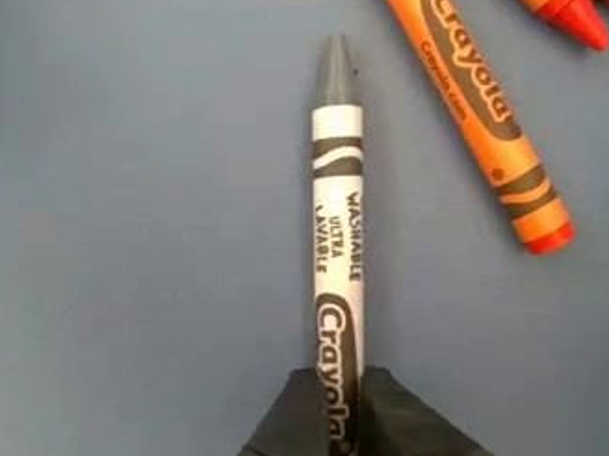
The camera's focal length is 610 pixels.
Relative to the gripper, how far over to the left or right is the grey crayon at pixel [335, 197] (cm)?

0.2 centimetres left

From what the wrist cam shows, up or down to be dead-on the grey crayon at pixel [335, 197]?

up

